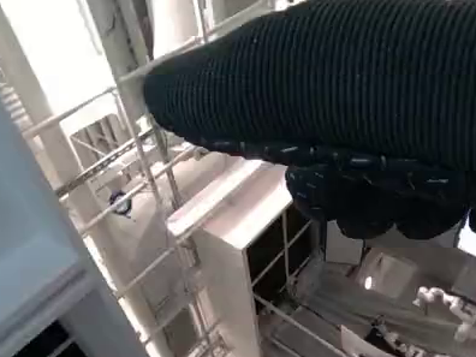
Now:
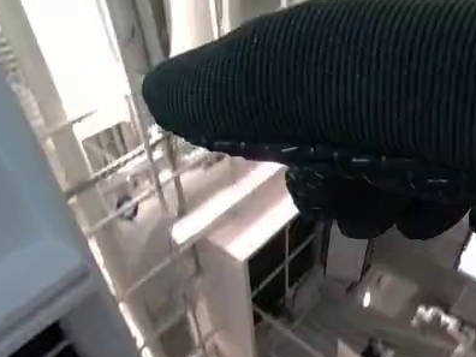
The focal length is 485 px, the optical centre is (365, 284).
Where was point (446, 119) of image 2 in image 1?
on the gripper
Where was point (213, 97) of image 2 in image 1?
on the gripper
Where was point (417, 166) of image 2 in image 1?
on the gripper
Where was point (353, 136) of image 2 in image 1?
on the gripper
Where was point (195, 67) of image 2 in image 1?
on the gripper
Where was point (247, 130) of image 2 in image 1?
on the gripper
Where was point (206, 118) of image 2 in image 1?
on the gripper
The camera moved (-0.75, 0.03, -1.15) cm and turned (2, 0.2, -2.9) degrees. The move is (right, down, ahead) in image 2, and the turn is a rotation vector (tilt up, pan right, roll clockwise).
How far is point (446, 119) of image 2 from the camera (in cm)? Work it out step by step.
In image 1: it moves with the camera, so can't triangulate
Estimated depth ≈ 6.3 cm
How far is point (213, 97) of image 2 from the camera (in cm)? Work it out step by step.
In image 1: it moves with the camera, so can't triangulate
Estimated depth ≈ 7.5 cm
